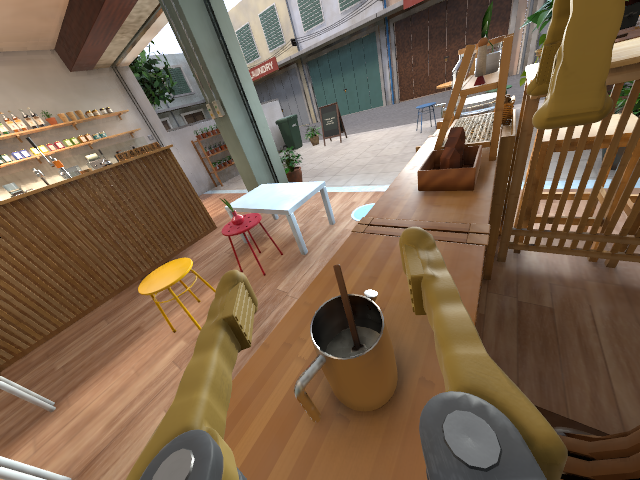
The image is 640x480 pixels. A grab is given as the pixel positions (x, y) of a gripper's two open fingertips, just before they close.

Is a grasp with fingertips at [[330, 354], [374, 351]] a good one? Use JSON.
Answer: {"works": false, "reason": "too_narrow"}

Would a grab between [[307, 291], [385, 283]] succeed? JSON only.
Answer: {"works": false, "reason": "off_balance"}

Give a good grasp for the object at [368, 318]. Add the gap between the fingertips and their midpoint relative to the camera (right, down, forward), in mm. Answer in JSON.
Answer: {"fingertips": [[310, 346], [396, 351]], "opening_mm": 90, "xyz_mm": [32, 114, 236]}

